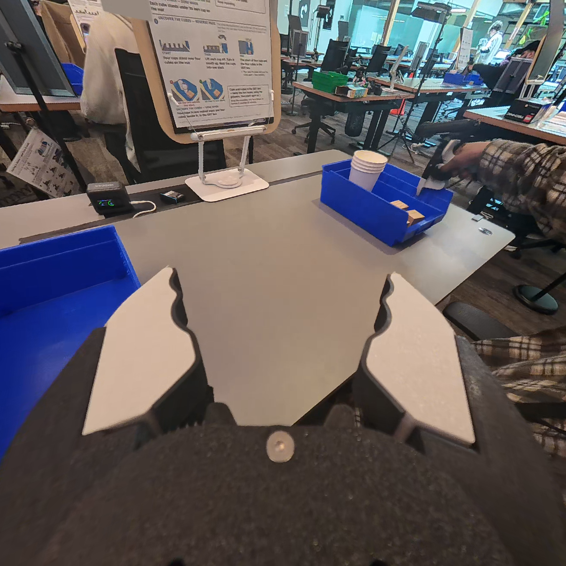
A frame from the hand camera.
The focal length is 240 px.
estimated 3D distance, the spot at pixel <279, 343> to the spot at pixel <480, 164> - 57.7 cm
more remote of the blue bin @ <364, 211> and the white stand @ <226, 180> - the white stand
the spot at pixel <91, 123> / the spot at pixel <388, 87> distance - 321.4 cm
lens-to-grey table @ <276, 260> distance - 52.6 cm
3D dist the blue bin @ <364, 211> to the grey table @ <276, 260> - 27.6 cm
